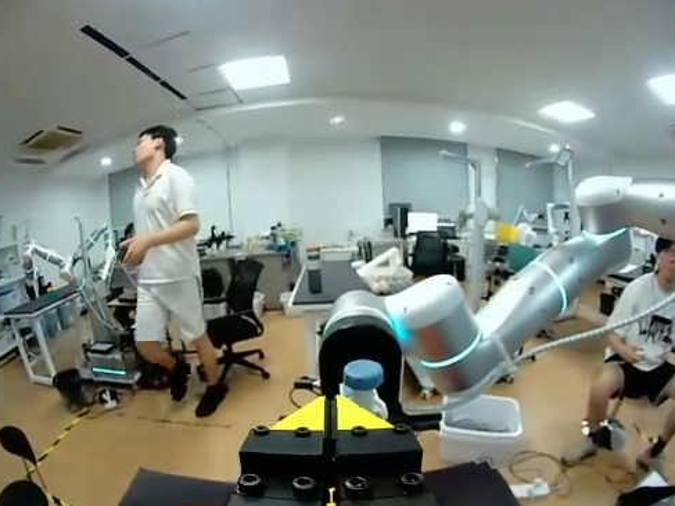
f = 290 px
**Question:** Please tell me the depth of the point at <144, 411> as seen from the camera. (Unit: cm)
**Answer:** roughly 149.8 centimeters

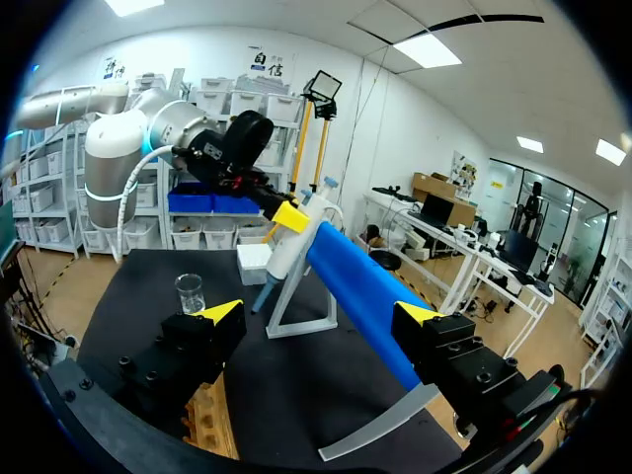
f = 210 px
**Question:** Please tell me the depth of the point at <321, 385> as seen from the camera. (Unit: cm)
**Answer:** roughly 30.6 centimeters

